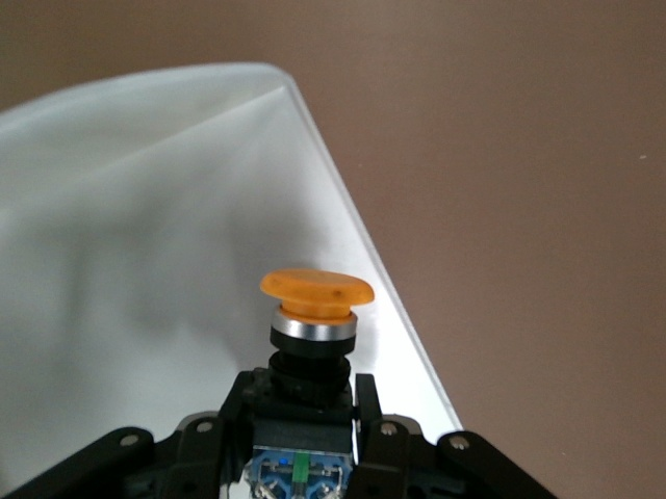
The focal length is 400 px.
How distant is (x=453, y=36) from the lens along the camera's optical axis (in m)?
0.41

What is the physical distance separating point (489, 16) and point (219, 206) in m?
0.38

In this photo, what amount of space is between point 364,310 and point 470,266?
236 mm

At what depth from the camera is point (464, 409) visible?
0.40m

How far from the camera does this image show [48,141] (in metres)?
0.17

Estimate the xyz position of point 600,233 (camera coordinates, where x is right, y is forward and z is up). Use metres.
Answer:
(0.276, 0.415, 0.018)

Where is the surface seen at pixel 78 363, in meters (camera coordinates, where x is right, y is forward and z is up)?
(-0.118, 0.183, -0.052)

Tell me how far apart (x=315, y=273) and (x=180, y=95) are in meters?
0.10

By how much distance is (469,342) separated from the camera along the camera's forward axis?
40.4cm

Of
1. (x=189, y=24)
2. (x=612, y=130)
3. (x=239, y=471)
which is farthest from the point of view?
(x=612, y=130)

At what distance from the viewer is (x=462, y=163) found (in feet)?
1.33

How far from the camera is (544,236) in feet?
1.35

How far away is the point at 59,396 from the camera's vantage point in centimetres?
18.2

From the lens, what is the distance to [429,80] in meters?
0.41

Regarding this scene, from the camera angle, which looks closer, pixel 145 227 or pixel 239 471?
pixel 239 471

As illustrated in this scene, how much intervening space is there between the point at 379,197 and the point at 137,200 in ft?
0.84

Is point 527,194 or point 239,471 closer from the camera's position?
point 239,471
